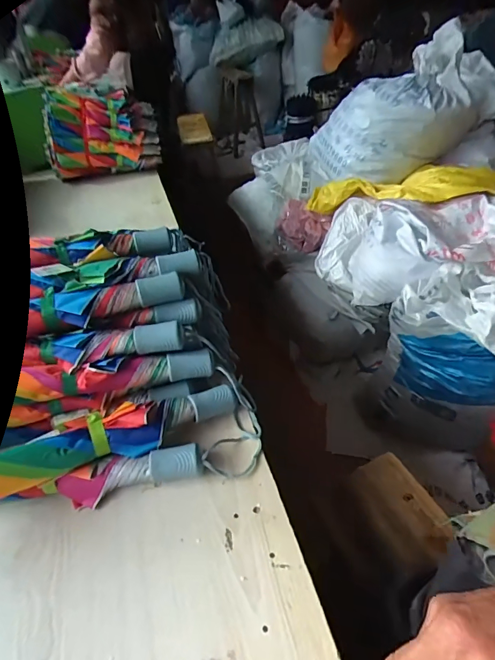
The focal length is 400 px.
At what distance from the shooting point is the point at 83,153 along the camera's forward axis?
1.119 meters

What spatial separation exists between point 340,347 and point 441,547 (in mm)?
1031

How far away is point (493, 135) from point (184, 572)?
1.839 metres

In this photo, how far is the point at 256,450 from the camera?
49.0 cm

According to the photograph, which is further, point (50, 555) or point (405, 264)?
point (405, 264)

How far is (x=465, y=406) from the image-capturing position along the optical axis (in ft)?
3.691

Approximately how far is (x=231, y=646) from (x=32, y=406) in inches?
13.18

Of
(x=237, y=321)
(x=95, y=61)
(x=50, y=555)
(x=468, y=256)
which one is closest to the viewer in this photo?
(x=50, y=555)

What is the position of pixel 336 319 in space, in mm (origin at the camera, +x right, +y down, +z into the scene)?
(330, -41, 1469)

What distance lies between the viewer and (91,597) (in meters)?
0.376

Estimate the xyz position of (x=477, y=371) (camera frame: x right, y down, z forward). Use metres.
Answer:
(0.618, 0.112, 1.069)

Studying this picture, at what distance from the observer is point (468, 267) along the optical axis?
3.557ft

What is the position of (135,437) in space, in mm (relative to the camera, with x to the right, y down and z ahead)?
(-130, 125, 460)

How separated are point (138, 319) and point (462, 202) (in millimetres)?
1174

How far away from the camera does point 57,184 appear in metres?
1.203

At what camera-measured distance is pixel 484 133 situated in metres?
1.552

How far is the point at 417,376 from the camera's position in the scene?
1.190 m

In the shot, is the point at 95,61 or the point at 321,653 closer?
the point at 321,653

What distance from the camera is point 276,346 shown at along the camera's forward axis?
151.4 centimetres

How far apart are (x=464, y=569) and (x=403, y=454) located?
0.934 m

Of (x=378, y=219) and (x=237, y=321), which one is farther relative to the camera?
(x=237, y=321)

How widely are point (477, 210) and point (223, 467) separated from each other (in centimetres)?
119.6

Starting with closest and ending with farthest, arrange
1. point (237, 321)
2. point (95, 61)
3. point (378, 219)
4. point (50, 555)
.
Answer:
point (50, 555), point (378, 219), point (237, 321), point (95, 61)
